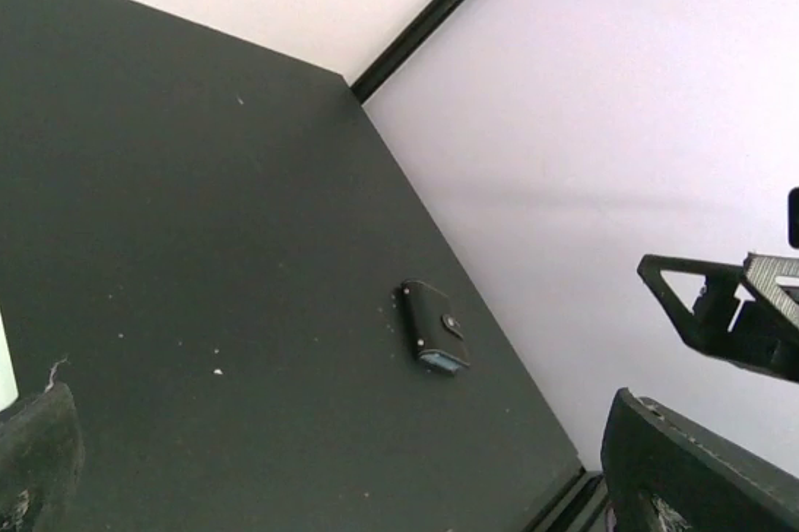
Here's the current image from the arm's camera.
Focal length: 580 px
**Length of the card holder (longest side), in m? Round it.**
0.11 meters.

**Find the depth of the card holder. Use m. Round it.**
0.66 meters.

